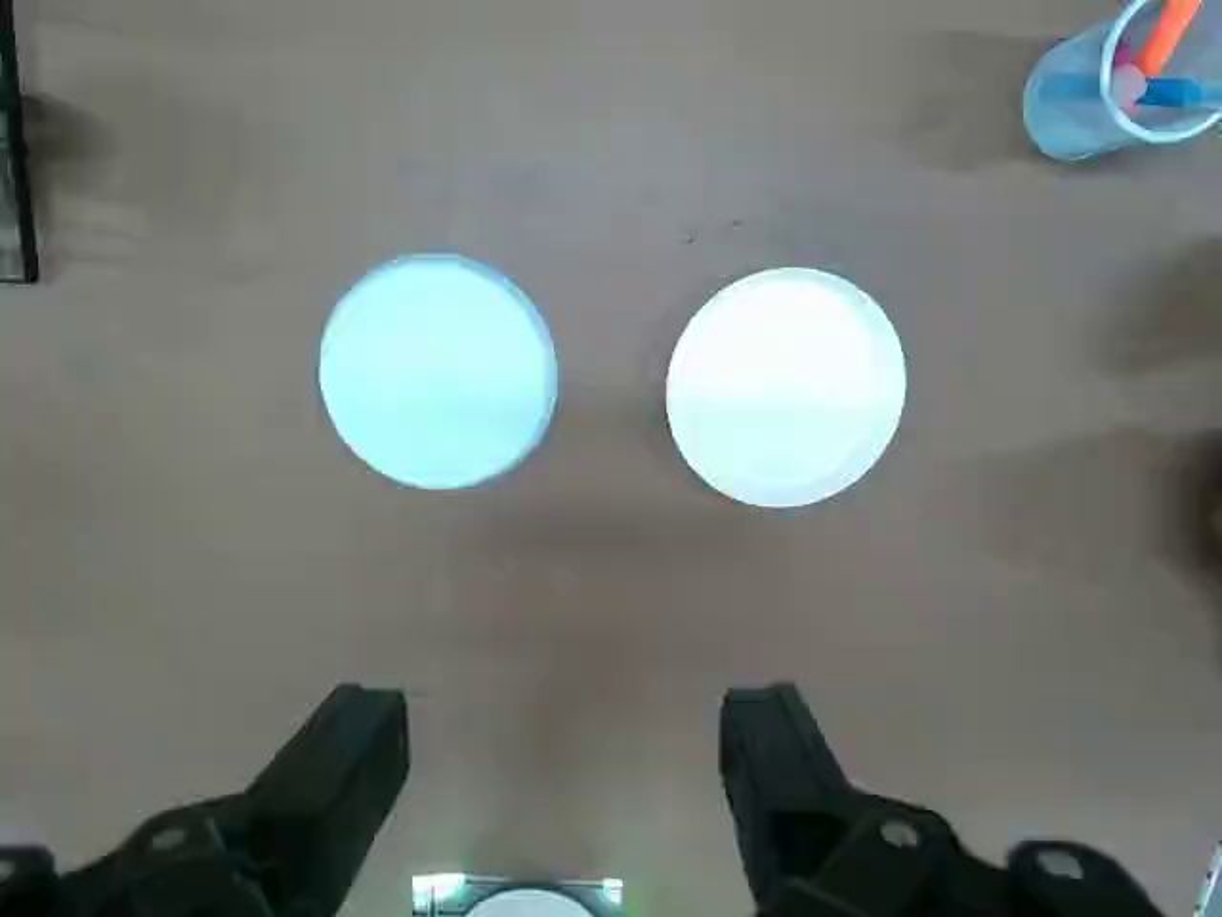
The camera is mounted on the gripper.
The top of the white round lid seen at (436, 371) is 25 mm above the table.
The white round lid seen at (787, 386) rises 23 mm from the table.
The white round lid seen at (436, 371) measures 178 mm across.
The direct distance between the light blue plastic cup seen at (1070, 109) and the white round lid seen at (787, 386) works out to 257 mm.
